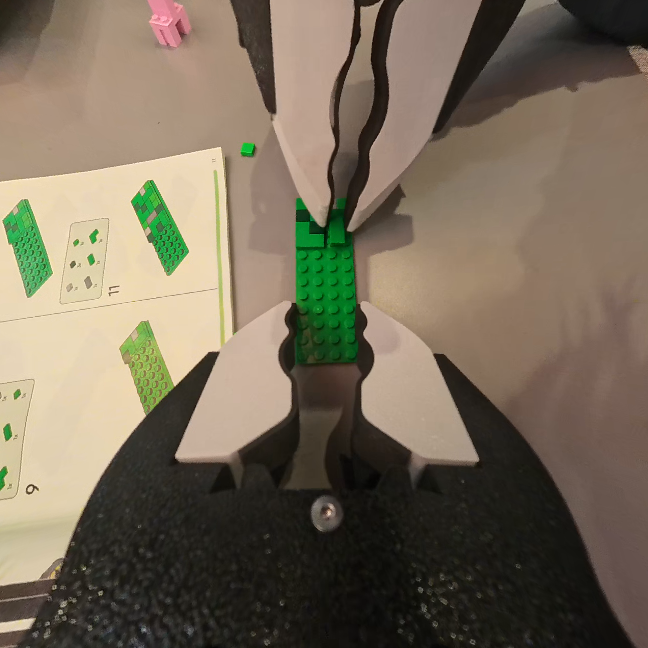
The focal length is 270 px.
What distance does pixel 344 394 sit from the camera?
137 millimetres

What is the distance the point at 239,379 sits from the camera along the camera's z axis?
8.3cm

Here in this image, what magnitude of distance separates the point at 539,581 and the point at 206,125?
0.258 meters

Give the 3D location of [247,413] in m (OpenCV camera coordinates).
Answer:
(-0.020, 0.024, 0.072)

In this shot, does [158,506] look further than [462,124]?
No

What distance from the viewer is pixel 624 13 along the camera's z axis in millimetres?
172

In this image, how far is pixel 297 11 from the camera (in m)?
0.084

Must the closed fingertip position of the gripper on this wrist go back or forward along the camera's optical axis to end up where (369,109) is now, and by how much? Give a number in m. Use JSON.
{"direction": "forward", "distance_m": 0.044}

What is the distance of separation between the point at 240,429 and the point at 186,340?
9.5 cm

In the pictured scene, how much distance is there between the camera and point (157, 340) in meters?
0.146

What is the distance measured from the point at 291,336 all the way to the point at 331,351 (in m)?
0.039

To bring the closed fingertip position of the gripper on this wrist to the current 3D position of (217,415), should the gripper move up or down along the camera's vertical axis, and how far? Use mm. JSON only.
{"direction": "down", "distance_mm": 33}

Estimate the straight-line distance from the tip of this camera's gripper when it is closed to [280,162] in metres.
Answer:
0.106

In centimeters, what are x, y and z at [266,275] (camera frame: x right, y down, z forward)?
(-3.3, -2.8, 15.7)

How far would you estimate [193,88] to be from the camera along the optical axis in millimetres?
200

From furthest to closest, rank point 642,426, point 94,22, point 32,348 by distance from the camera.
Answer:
point 94,22, point 32,348, point 642,426

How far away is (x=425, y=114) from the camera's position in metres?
0.104

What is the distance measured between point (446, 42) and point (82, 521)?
0.526 ft

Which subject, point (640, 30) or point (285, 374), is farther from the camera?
point (640, 30)

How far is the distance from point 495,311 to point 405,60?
117 millimetres

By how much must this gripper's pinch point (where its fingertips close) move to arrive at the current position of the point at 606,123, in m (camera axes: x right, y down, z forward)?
(0.183, -0.121, 0.032)

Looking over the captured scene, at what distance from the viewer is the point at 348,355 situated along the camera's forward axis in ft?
0.448

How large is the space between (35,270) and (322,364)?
17.9cm

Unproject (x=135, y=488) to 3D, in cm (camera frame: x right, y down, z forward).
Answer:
(-3.9, 3.4, 5.6)

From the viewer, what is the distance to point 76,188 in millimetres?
176

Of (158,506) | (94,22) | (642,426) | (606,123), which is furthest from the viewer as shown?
(94,22)

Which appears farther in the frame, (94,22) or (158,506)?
(94,22)
